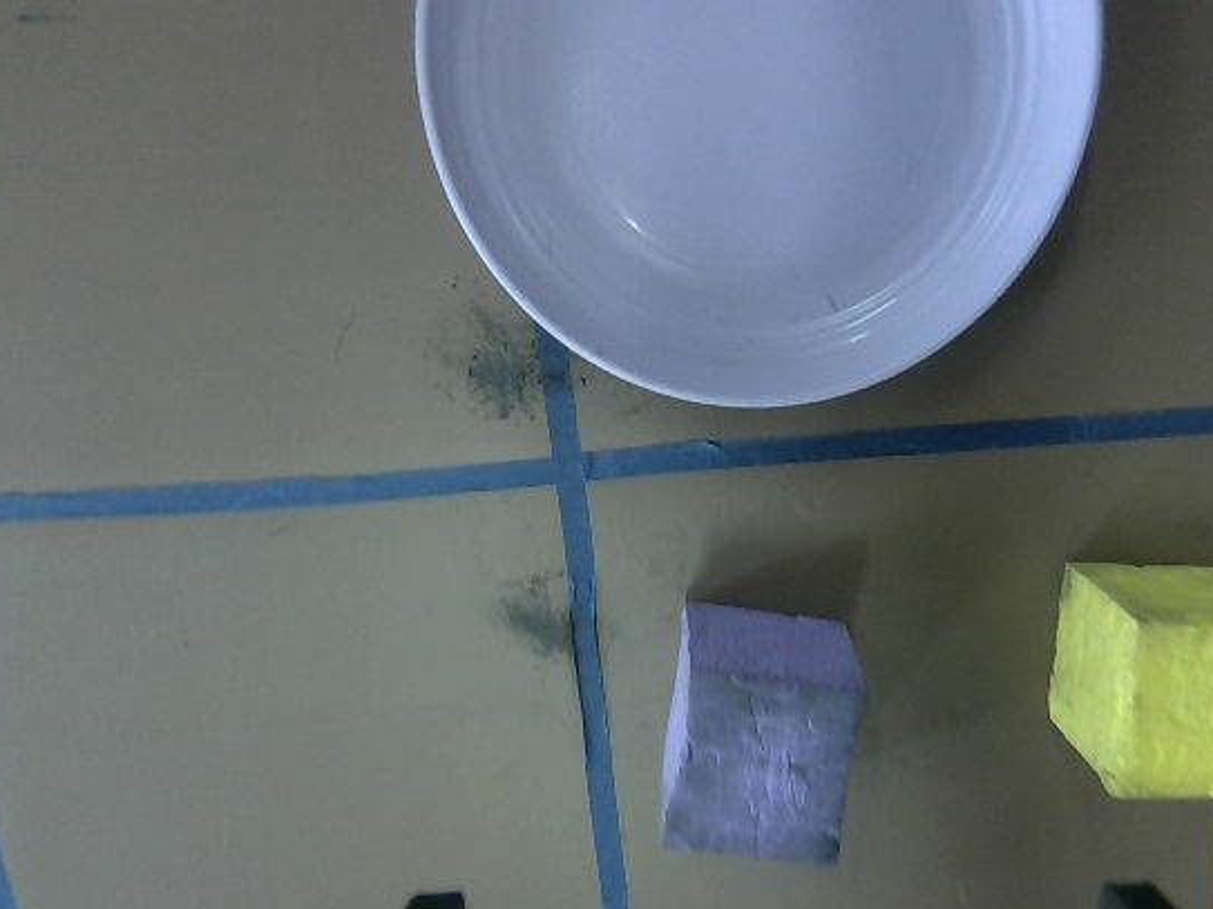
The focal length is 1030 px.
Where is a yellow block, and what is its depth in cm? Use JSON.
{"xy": [1187, 675], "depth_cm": 31.6}
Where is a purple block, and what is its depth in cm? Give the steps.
Location: (769, 691)
Edges: (747, 853), (779, 614)
Apparent size = √((779 − 747)² + (853 − 614)²) = 241 px
Actual size ≈ 8.1 cm
Distance = focal length × actual size / apparent size = 1030 × 8.1 / 241 = 34.6 cm
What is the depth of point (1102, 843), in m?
0.398
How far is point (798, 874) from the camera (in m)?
0.402
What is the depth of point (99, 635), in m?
0.374
